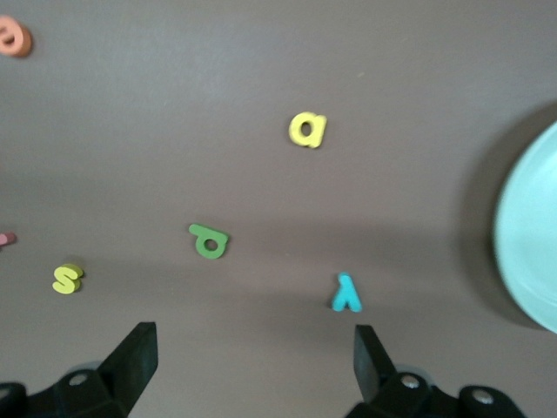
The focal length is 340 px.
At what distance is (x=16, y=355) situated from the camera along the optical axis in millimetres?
306

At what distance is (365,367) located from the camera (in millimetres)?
129

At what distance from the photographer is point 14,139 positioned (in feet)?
0.892

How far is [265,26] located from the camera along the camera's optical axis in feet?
0.835

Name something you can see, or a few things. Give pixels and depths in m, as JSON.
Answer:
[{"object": "green plate", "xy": [533, 245], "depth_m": 0.271}]

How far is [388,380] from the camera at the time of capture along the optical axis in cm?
10.9

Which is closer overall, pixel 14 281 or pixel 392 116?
pixel 392 116

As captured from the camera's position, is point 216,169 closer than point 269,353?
Yes

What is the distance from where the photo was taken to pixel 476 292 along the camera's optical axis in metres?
0.288

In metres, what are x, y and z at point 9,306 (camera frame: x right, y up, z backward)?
(-0.242, -0.085, -0.297)

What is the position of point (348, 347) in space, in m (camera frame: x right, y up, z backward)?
(0.061, -0.122, -0.300)

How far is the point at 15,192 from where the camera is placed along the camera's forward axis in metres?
0.279

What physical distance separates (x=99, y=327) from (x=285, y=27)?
0.982 feet

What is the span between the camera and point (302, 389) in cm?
30.8

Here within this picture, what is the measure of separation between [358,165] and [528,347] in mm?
224

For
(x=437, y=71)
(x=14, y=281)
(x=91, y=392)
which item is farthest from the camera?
(x=14, y=281)

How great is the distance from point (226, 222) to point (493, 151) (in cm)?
22.3

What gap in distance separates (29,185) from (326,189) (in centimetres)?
24.7
